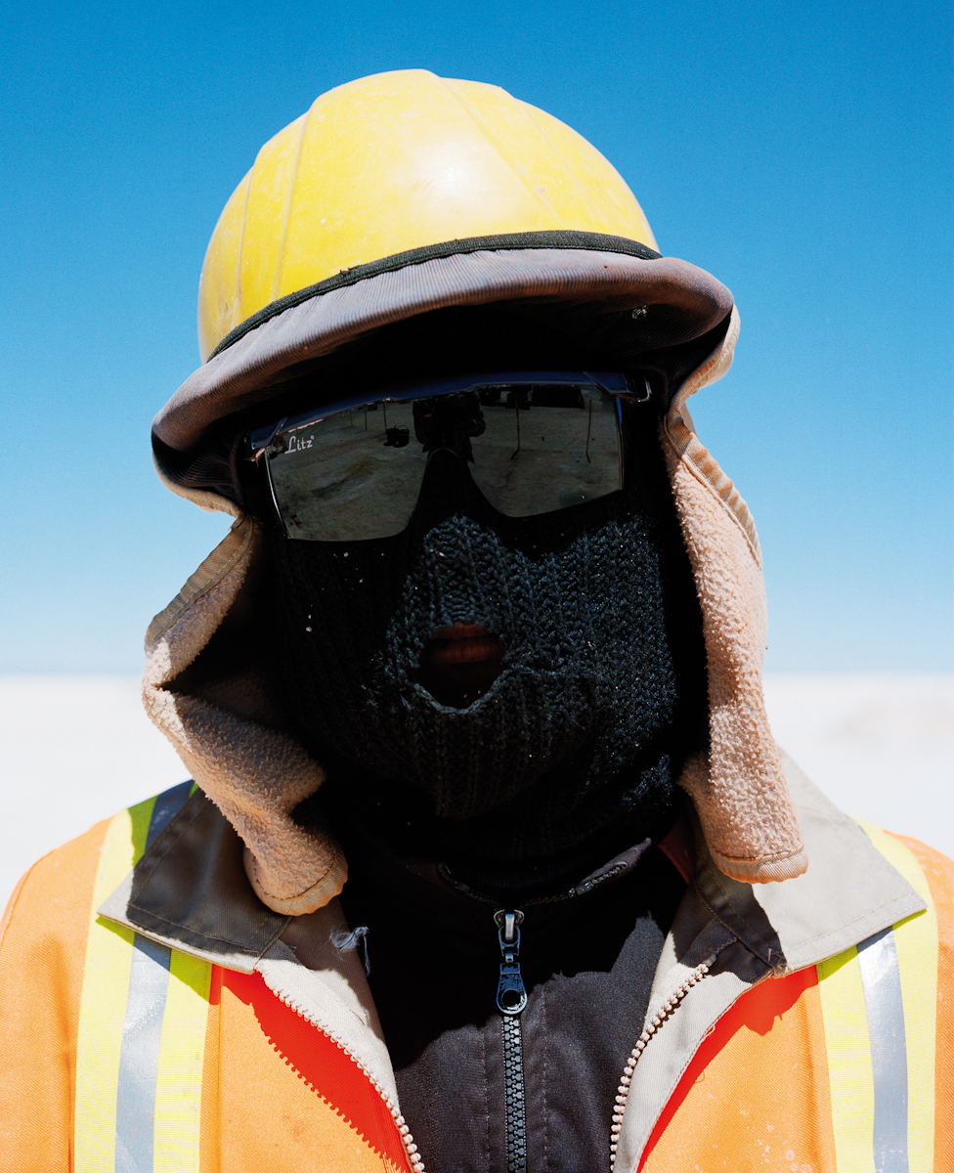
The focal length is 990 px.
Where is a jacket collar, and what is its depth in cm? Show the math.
Pixel: (757, 919)
Edges: (106, 901), (915, 895)
Size in pixels = √((915 - 106)² + (901 - 895)²) = 809 px
True size ≈ 33.5 cm
Depth = focal length · true size / size in pixels = 990 · 33.5 / 809 = 41.0 cm
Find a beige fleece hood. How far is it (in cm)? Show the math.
Pixel: (228, 580)
Edges: (148, 711), (730, 364)
Size in pixels = √((730 - 148)² + (711 - 364)²) = 678 px
True size ≈ 28.3 cm
Depth = focal length · true size / size in pixels = 990 · 28.3 / 678 = 41.3 cm
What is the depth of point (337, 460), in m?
0.403
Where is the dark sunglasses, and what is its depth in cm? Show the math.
Pixel: (461, 420)
Edges: (268, 480), (648, 399)
Size in pixels = √((648 - 268)² + (480 - 399)²) = 389 px
True size ≈ 15.8 cm
Depth = focal length · true size / size in pixels = 990 · 15.8 / 389 = 40.2 cm
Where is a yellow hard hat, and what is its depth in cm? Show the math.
Pixel: (425, 247)
Edges: (199, 289), (641, 215)
Size in pixels = √((641 - 199)² + (289 - 215)²) = 448 px
True size ≈ 18.6 cm
Depth = focal length · true size / size in pixels = 990 · 18.6 / 448 = 41.1 cm
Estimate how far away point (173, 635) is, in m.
0.428
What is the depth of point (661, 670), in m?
0.418
